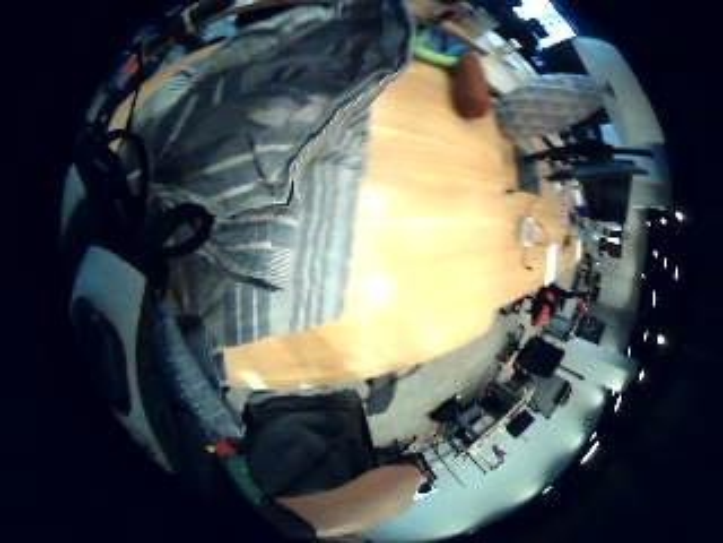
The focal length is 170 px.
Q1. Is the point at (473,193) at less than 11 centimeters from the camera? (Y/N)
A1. N

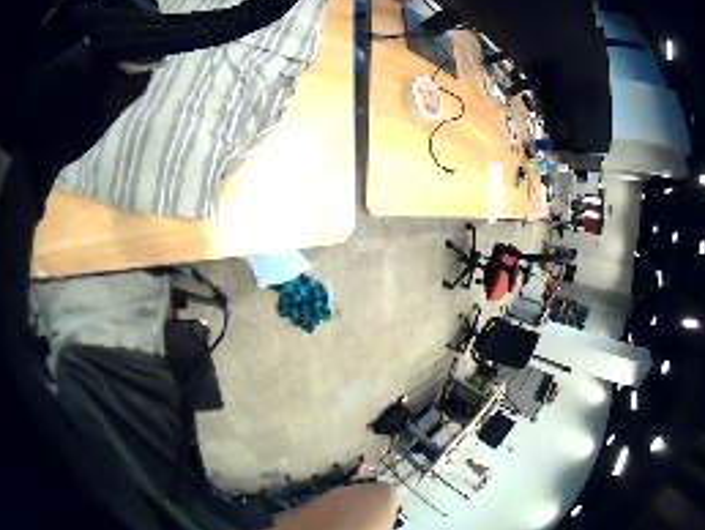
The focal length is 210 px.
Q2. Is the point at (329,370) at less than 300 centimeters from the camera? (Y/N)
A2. Y

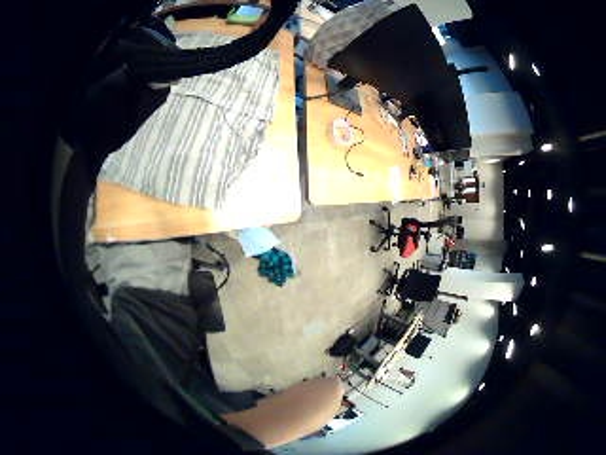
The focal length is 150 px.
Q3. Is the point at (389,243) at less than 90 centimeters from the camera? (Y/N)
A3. N

